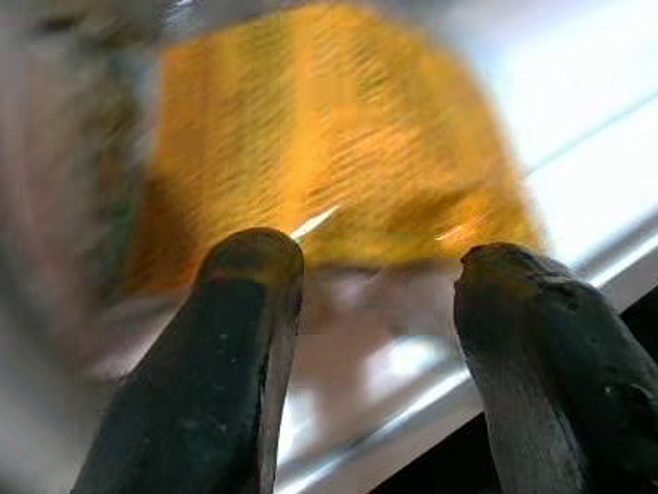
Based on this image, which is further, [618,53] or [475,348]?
[618,53]

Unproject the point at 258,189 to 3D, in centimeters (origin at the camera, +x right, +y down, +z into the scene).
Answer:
(-1.4, -1.1, 12.5)

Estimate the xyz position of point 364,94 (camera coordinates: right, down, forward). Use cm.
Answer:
(0.7, -3.1, 13.0)

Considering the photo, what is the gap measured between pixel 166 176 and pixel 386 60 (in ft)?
0.166

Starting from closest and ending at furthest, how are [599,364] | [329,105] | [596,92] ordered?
[599,364], [329,105], [596,92]

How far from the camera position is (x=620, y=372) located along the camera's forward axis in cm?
6.6

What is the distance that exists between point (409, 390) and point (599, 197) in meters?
0.069

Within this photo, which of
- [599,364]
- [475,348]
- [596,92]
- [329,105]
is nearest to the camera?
[599,364]

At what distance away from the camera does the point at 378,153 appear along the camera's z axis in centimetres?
12.6

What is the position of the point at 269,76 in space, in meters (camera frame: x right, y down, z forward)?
(-0.013, -0.036, 0.135)

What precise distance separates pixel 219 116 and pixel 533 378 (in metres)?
0.084

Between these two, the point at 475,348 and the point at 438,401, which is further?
the point at 438,401

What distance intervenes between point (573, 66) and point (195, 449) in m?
0.176

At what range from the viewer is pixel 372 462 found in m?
0.140

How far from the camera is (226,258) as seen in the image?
0.085 metres

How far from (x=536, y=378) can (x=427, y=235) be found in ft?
0.191

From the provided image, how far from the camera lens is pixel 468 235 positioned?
130 mm

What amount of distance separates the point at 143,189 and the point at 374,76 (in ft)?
0.167

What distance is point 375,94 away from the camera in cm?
12.9

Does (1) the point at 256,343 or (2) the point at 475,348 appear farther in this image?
(2) the point at 475,348

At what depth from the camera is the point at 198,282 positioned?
80 mm

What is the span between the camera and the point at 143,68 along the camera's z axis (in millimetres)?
134

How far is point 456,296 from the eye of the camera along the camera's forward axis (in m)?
0.102
